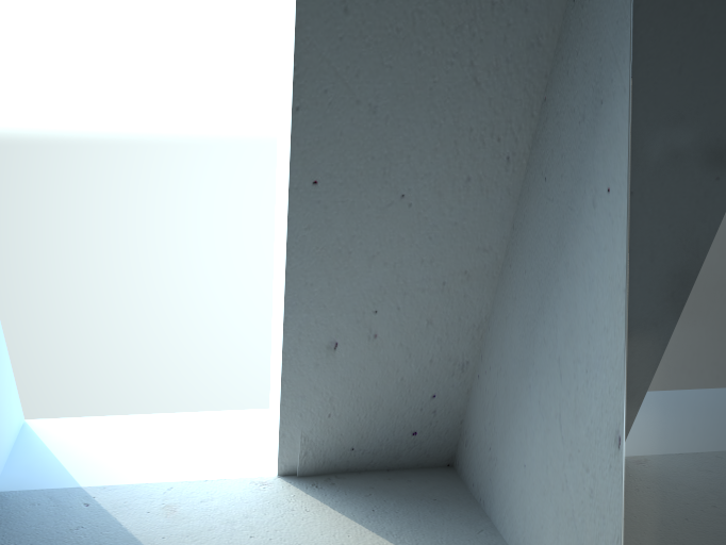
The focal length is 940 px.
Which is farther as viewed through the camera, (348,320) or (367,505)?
(367,505)

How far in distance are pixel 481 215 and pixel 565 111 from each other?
34 centimetres

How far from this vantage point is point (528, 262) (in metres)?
1.75

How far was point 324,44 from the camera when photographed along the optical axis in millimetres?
1510

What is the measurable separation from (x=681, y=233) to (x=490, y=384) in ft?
3.05

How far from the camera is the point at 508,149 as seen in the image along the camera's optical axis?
1.71m

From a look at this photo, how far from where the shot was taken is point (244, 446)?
2.48 meters

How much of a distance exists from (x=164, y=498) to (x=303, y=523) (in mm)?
359

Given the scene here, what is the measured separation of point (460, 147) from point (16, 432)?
149cm

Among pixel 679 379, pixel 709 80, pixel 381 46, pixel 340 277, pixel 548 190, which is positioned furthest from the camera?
pixel 340 277

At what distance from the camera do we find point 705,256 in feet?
3.61

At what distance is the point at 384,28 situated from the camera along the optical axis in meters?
1.50

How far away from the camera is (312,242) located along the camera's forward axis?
181 cm

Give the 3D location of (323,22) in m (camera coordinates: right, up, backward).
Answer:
(-0.06, 0.40, -1.48)

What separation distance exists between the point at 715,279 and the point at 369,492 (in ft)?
4.31

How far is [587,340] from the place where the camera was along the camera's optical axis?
148 centimetres

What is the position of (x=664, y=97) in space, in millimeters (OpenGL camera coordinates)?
(383, 222, -1184)

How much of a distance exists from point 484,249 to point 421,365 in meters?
0.36

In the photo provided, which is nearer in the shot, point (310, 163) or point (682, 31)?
point (682, 31)

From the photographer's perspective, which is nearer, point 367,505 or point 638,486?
point 638,486

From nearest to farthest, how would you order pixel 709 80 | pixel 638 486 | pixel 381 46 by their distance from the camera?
pixel 709 80 → pixel 638 486 → pixel 381 46

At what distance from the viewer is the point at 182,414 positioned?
2.64 meters

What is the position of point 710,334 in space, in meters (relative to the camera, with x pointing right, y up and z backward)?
(0.40, -0.07, -1.10)
